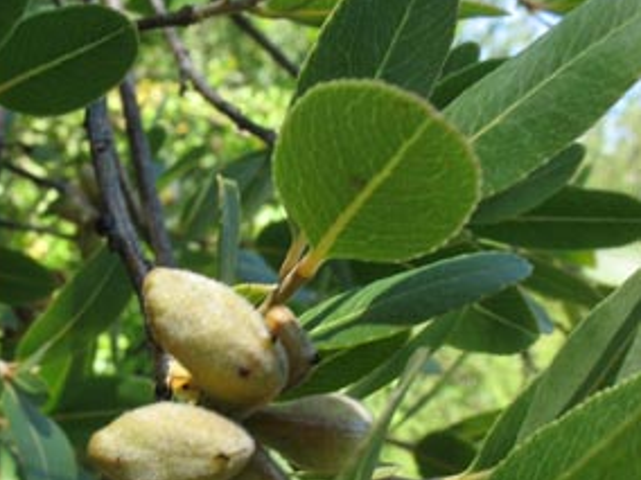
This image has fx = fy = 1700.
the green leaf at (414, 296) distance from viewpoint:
0.291 metres
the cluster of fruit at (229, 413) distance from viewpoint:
0.288 metres
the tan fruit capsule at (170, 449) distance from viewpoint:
0.272 metres
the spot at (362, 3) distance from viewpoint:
0.281 metres
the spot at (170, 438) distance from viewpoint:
0.273 metres
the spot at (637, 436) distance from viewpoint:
0.242 metres
